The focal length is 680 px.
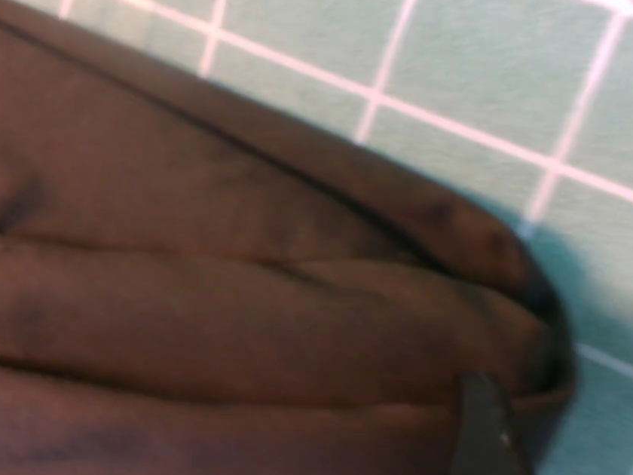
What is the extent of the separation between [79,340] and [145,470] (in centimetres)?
3.9

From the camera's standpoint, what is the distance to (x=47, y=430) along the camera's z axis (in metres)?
0.189

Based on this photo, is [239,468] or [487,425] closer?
[487,425]

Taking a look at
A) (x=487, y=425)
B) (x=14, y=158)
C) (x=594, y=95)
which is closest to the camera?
(x=487, y=425)

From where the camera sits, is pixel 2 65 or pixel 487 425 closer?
pixel 487 425

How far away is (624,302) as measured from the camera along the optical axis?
161 mm

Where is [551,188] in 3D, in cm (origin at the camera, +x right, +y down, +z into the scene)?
(5.7, -1.2, 16.3)

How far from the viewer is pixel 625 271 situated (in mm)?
160

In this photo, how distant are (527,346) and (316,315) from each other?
0.052 meters

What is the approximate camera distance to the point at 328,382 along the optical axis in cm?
17.0

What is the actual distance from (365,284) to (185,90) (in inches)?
2.88

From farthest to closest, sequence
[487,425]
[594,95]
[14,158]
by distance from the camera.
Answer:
[14,158], [594,95], [487,425]

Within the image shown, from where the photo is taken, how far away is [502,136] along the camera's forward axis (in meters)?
0.166

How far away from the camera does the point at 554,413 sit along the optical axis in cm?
15.8

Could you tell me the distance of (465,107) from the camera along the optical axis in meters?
0.168

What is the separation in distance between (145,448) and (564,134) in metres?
0.132

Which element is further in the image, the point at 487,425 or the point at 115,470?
the point at 115,470

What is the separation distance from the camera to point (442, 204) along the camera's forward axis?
0.555ft

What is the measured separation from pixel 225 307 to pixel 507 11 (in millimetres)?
101

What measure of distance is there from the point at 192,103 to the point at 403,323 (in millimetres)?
83

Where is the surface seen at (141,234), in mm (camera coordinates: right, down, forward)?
(-49, -1, 196)

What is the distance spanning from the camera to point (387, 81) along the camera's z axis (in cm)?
17.3

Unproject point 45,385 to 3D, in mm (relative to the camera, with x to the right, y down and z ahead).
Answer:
(-72, 40, 188)
